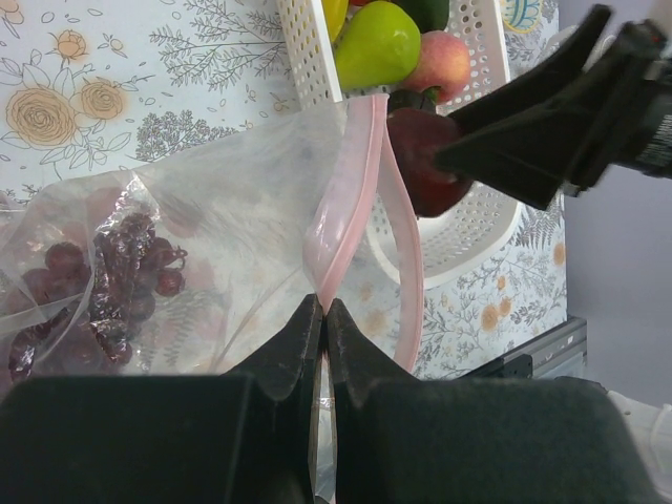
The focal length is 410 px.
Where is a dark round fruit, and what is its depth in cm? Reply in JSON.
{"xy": [171, 280], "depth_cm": 33.0}
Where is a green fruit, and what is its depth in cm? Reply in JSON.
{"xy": [379, 49], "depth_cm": 36.8}
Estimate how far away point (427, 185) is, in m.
0.287
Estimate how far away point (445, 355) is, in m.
0.539
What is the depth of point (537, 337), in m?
0.675
